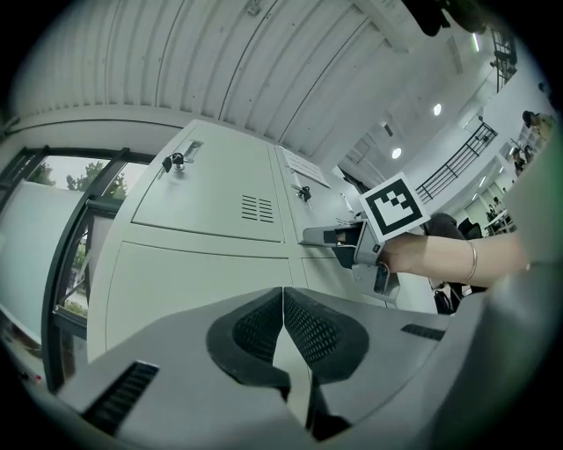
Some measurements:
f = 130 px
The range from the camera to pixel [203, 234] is 19.0 cm.
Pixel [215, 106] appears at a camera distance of 101.7 cm.
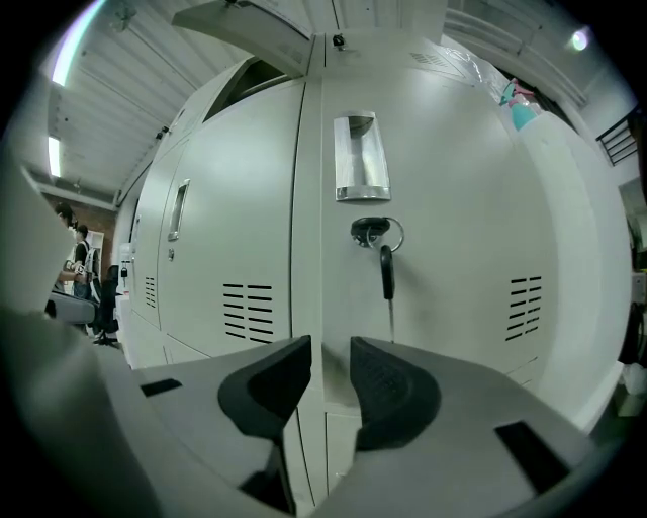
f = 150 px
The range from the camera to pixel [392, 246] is 12.0 cm.
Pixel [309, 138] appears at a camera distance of 15.0 cm.
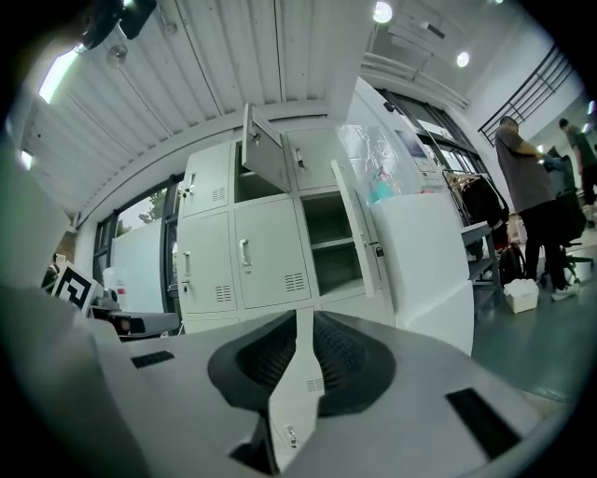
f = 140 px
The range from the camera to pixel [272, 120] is 136.6 cm.
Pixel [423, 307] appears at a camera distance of 46.4 cm.
